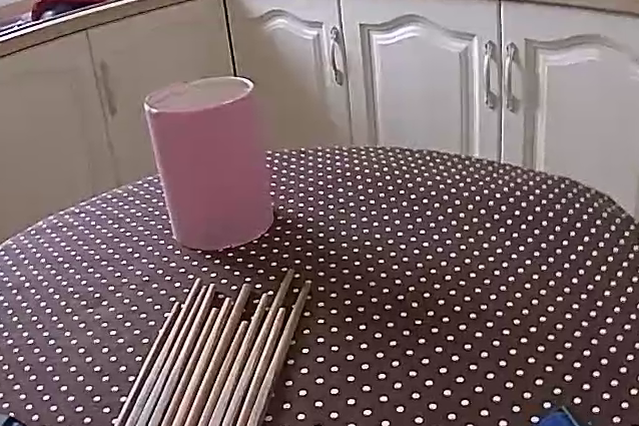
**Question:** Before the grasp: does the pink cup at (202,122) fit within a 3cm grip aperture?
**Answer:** No

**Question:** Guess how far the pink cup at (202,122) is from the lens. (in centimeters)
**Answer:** 39.6cm

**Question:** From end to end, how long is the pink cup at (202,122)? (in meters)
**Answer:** 0.129m

